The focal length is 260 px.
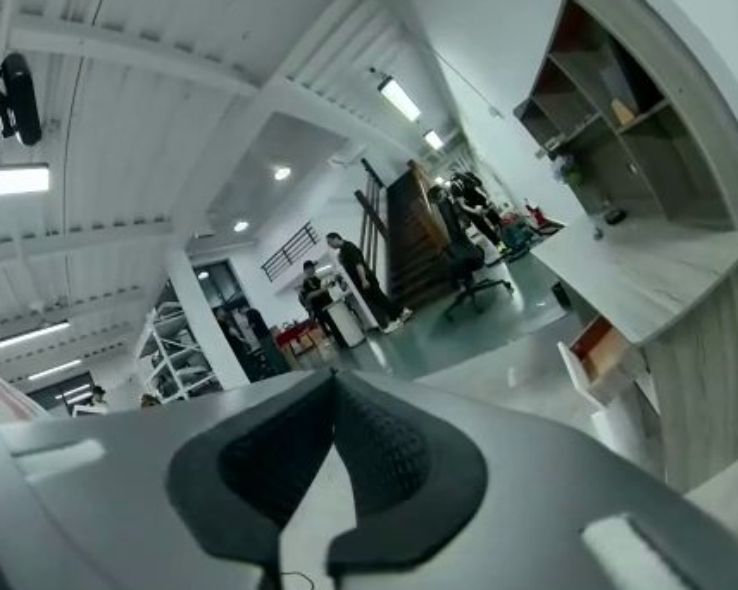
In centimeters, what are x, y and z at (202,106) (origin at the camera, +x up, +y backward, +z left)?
(147.8, -147.6, 132.8)

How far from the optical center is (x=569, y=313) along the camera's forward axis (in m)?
1.31

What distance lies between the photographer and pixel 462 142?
4.38 meters

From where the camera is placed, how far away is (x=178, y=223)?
97.96 inches

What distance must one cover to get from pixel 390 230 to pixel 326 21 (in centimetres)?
349.0

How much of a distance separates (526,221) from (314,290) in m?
3.20

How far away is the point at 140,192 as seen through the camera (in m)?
1.86

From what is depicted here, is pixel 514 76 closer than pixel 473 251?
Yes

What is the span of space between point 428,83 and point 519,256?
8.637 ft

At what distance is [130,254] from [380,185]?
420.7 centimetres

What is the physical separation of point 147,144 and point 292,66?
138.4 centimetres

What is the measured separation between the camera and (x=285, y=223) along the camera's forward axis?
4.13 meters

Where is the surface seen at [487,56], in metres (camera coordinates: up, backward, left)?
(1.294, -1.048, -0.729)

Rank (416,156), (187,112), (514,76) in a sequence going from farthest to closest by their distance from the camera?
1. (416,156)
2. (187,112)
3. (514,76)

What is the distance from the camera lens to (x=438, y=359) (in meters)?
2.03

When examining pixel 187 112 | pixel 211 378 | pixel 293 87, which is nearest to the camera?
pixel 187 112

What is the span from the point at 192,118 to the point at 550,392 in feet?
10.24

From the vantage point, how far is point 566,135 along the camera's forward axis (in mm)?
726

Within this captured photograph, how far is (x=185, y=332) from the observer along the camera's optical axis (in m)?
3.01

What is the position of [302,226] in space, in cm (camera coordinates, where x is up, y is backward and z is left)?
(111.9, -412.1, 110.0)

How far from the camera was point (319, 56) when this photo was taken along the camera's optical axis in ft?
5.44

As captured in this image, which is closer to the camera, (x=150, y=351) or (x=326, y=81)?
(x=326, y=81)

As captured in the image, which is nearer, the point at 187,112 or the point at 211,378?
the point at 187,112
